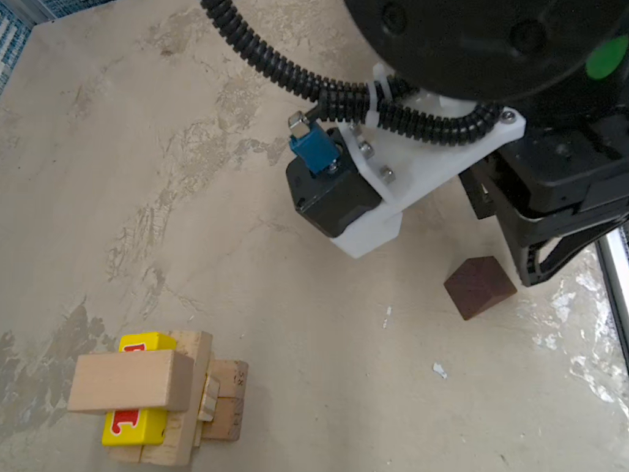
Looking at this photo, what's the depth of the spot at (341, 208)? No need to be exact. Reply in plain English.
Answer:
I'd estimate 17 cm.
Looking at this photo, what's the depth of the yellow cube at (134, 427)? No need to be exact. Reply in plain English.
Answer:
I'd estimate 25 cm.
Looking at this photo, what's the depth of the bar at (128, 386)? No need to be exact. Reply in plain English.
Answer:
I'd estimate 24 cm.
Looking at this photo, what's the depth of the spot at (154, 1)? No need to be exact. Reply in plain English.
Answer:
I'd estimate 60 cm.
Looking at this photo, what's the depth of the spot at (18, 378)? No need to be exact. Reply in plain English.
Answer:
I'd estimate 39 cm.
